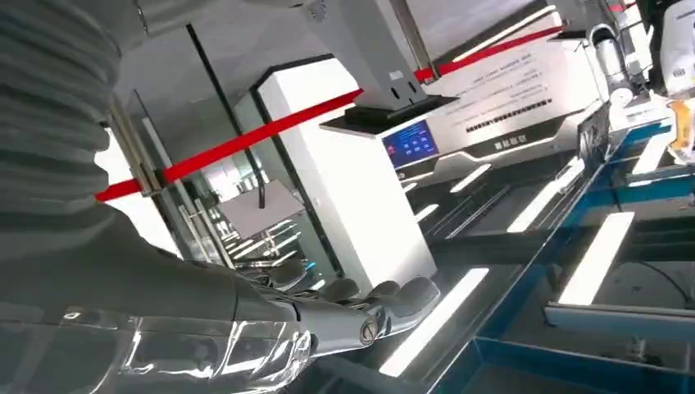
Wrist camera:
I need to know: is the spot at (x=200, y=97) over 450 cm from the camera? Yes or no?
no
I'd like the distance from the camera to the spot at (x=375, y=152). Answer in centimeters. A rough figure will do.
392 cm
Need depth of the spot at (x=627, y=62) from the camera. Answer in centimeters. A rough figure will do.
154 cm
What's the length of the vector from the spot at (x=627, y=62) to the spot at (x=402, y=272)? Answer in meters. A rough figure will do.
2.82 m
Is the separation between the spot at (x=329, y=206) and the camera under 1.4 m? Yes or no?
no
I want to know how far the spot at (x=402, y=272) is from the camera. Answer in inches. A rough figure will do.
154 in
